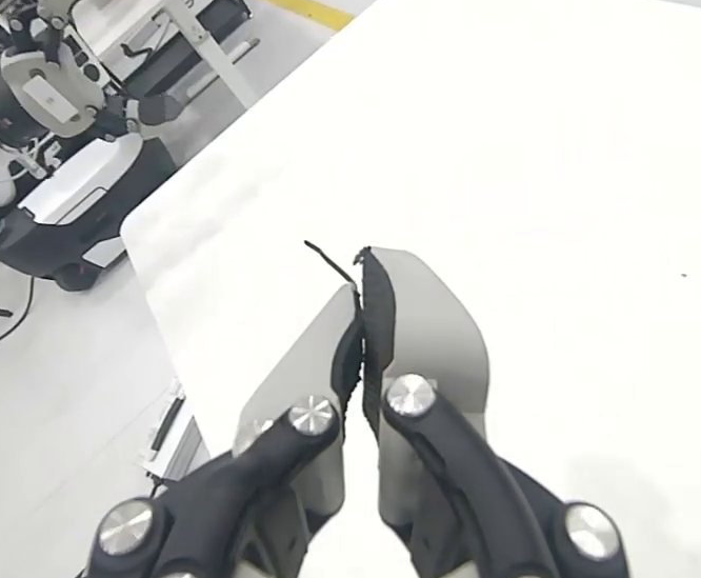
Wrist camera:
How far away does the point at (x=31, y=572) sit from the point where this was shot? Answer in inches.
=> 51.8 inches.
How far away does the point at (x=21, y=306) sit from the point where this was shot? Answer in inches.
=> 76.8 inches.
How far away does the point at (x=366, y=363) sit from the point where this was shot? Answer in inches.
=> 4.5 inches.
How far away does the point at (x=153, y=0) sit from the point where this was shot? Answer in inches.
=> 51.1 inches.
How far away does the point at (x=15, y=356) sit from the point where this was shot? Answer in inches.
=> 72.4 inches.
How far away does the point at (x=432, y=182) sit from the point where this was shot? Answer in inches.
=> 17.7 inches.
